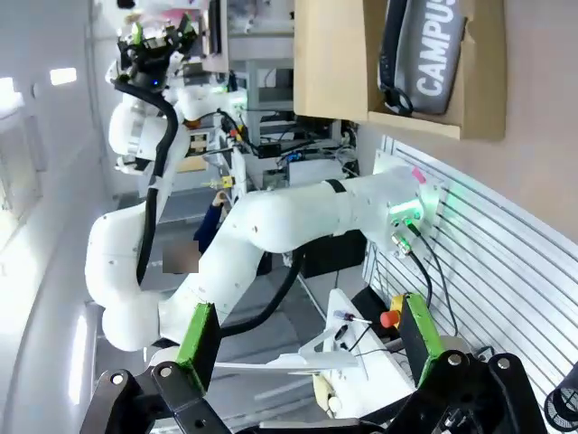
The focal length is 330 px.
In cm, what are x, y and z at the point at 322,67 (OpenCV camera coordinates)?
(5.6, -26.4, 51.8)

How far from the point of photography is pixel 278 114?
2036 millimetres

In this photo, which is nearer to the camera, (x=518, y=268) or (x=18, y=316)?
(x=518, y=268)

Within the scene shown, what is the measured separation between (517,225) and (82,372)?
3.382 meters

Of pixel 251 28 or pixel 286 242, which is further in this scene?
pixel 251 28

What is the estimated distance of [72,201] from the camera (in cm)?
341.8

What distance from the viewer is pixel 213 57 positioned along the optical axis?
174.5cm

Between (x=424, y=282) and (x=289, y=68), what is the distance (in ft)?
5.685

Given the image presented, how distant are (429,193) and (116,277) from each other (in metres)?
0.647

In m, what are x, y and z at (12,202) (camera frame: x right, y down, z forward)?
(-2.153, -0.162, 1.909)

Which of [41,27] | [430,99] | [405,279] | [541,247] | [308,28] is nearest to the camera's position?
[430,99]

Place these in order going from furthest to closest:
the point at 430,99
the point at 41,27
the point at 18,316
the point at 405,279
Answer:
the point at 41,27 > the point at 18,316 > the point at 405,279 > the point at 430,99

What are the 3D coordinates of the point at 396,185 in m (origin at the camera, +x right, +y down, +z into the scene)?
(0.233, -0.081, 0.689)

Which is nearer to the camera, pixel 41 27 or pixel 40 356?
pixel 40 356

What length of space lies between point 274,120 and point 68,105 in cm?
315.6

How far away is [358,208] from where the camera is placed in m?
0.632

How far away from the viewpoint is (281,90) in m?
2.075

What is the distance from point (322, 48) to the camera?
0.507m

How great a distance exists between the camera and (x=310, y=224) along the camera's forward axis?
56.9 centimetres

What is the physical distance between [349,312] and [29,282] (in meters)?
2.547

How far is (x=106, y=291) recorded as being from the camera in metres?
0.538

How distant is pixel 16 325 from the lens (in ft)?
5.541

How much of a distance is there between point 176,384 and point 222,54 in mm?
1827
